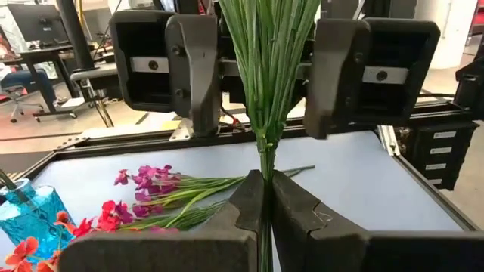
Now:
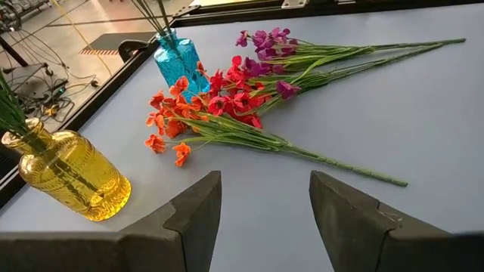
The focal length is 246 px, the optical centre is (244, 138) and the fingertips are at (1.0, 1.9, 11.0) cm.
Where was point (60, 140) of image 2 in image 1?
out of view
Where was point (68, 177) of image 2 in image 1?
out of view
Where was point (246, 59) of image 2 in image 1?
[120, 203]
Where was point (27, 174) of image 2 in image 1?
out of view
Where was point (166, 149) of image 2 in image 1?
out of view
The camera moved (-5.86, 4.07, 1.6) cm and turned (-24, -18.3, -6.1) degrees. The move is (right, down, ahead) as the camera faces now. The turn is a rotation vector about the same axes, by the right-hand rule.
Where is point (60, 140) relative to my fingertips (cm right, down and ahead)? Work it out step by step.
Match in image 1: out of view, so can't triangulate
Depth by eye ~ 23.8 cm
Right of the camera ~ -18.0 cm
Down from the camera ~ 0.3 cm
From the fingertips = (right, down, depth) - fingertips = (-18.0, 0.3, 23.8) - (1.0, 1.9, 11.0) = (-19.0, -1.6, 12.8) cm
If I closed now, would that point be between the fingertips? no
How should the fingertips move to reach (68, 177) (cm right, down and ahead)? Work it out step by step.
Match in image 1: out of view, so can't triangulate
Depth by eye ~ 23.7 cm
Right of the camera ~ -17.2 cm
Down from the camera ~ 3.8 cm
From the fingertips = (right, down, depth) - fingertips = (-17.2, 3.8, 23.7) - (1.0, 1.9, 11.0) = (-18.2, 1.9, 12.7) cm
If I closed now, would that point be between the fingertips? no
